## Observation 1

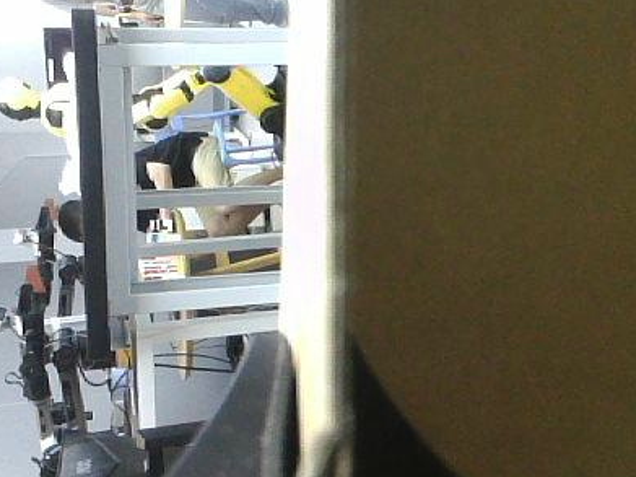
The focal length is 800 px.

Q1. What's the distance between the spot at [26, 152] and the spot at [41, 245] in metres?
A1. approximately 3.14 meters

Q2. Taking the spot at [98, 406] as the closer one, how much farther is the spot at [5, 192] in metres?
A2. approximately 3.00 meters

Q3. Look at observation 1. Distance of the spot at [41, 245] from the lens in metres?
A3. approximately 2.30 meters

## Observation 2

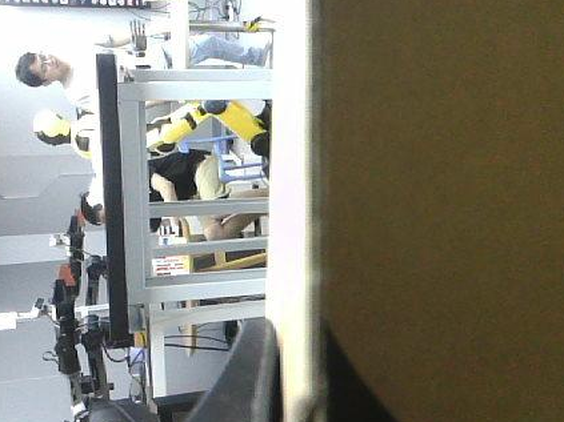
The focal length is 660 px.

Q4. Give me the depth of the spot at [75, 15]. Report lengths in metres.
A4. approximately 4.88 meters

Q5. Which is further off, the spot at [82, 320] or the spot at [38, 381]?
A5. the spot at [38, 381]

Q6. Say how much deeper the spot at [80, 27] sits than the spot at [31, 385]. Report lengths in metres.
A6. approximately 0.82 meters

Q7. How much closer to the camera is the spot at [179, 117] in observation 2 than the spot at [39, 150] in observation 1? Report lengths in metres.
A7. 2.26 meters

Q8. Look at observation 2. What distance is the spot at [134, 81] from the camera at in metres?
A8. approximately 1.58 meters

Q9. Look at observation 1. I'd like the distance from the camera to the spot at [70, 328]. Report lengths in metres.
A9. approximately 1.90 meters

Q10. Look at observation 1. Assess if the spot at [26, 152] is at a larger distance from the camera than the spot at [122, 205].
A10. yep

